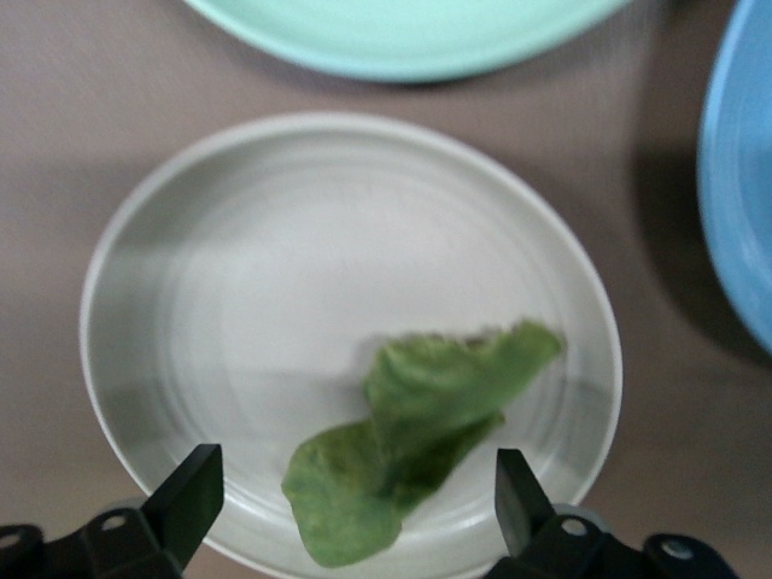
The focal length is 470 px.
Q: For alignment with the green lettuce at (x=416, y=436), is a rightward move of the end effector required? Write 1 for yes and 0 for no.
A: 1
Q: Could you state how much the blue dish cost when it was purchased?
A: The purchase price of the blue dish cannot be determined from the photo.
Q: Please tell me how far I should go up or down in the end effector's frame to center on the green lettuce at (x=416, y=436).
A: Estimate: 1.0 cm up.
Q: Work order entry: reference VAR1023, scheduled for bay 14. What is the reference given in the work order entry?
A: VAR1023
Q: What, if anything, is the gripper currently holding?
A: Nothing; its jaws are open.
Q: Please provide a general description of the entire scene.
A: A white plate holding a green, leafy item that resembles lettuce rests on a brownish-grey surface. Parts of a mint-green dish and a blue dish are visible at the top and right edges. Two black gripper jaws extend into view from the bottom of the image.
